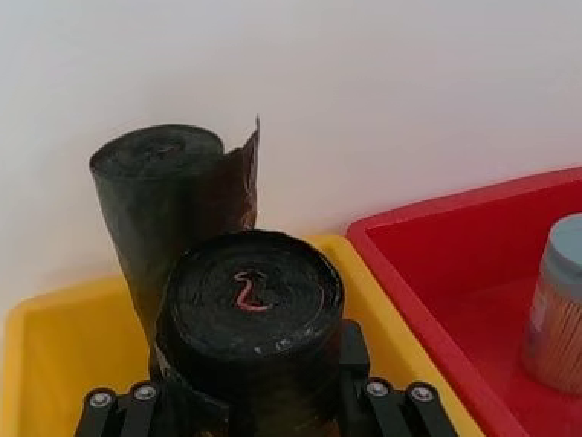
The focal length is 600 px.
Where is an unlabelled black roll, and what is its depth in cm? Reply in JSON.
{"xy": [249, 321], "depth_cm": 14.9}
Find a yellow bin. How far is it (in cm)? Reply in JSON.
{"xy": [74, 338], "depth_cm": 32.3}
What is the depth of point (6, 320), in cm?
30.6
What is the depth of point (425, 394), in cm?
15.3
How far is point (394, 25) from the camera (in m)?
0.294
